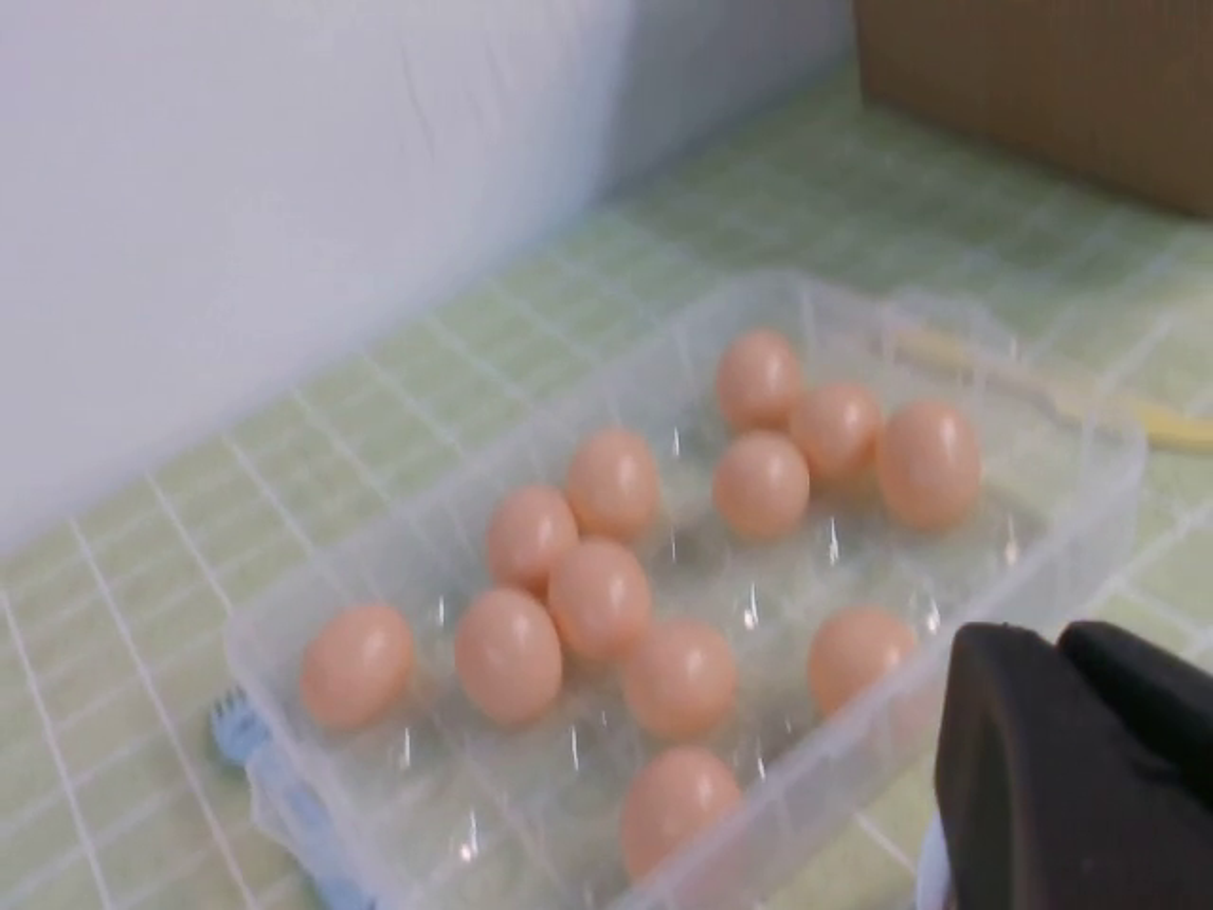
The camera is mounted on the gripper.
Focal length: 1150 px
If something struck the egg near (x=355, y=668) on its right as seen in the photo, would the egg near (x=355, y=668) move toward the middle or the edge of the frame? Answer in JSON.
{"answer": "the edge"}
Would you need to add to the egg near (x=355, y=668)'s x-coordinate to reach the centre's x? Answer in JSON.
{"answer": "yes"}
